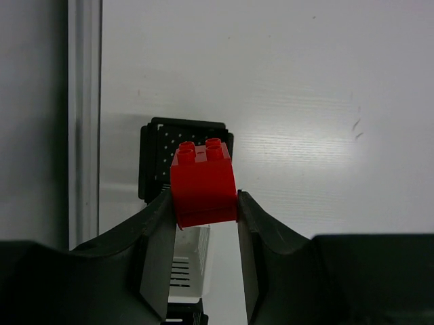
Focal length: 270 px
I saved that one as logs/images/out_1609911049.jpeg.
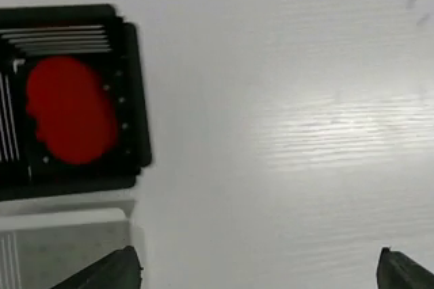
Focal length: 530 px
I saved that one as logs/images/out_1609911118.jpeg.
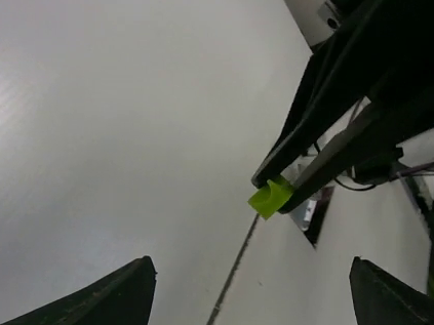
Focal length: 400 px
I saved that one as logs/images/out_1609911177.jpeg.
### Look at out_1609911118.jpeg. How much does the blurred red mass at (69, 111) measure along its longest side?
about 6.1 centimeters

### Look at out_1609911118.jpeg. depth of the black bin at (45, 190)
about 24.9 centimeters

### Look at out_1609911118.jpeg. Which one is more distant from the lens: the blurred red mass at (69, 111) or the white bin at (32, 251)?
the blurred red mass

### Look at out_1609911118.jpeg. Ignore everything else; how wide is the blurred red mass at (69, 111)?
about 4.3 centimeters

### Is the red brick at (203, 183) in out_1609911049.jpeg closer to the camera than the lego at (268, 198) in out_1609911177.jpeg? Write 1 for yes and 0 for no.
1

